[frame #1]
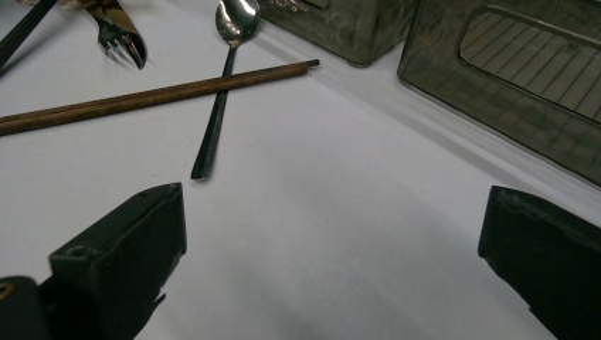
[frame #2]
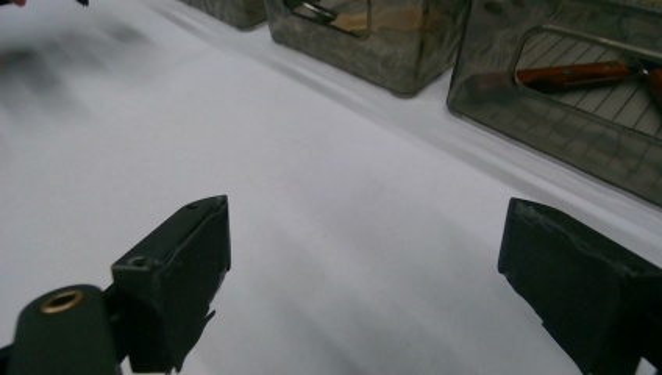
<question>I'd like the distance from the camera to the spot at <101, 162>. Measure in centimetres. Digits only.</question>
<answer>20.6</answer>
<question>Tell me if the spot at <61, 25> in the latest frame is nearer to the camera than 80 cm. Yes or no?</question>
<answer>Yes.</answer>
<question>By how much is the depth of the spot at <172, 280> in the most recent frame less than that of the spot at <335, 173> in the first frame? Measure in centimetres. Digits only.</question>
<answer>10.2</answer>
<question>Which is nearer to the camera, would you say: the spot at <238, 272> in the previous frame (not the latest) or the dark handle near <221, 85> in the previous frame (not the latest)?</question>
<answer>spot at <238, 272> in the previous frame (not the latest)</answer>
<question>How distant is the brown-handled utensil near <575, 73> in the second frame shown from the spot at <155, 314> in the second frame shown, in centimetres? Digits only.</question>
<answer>25.7</answer>
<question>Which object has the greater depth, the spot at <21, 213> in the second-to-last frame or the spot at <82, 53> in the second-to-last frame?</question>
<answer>spot at <82, 53> in the second-to-last frame</answer>
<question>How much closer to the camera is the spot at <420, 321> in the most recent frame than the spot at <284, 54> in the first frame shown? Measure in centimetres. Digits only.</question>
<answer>10.7</answer>
